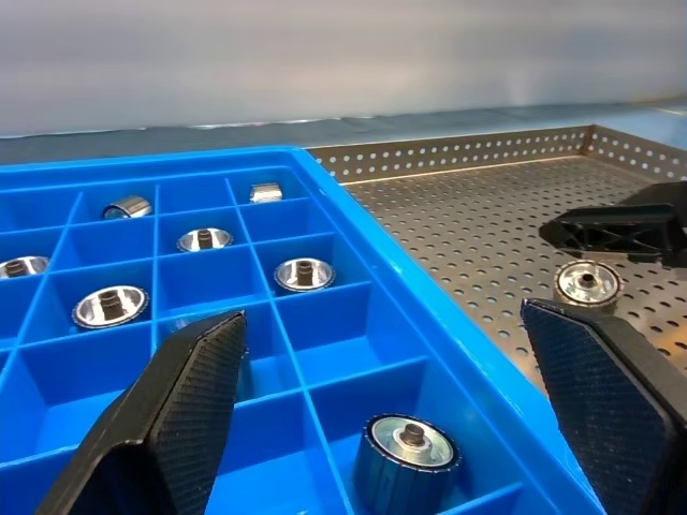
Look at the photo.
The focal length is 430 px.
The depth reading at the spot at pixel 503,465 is 130 millimeters.
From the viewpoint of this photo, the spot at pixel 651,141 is 519 millimeters away.
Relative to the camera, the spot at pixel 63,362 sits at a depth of 173 millimeters.
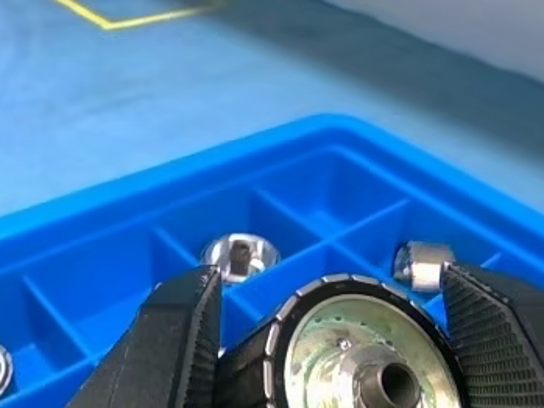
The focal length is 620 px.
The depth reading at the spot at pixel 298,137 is 287 millimeters.
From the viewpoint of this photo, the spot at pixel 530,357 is 71 millimeters away.
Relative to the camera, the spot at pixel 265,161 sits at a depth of 278 millimeters.
